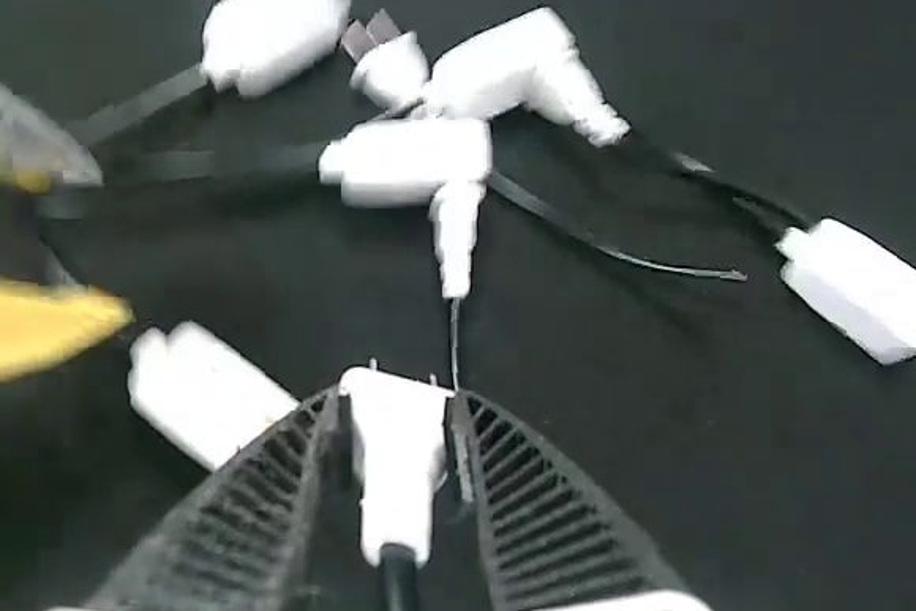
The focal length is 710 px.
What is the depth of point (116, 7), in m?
0.281
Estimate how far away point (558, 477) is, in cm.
10.1
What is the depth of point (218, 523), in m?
0.091
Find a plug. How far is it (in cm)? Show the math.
Position in the image: (869, 292)
Edge pixels: (831, 321), (887, 251)
Size in the image = √((887 - 831)² + (321 - 251)²) = 90 px
Actual size ≈ 3.6 cm
Depth = focal length × actual size / size in the image = 710 × 3.6 / 90 = 28.4 cm
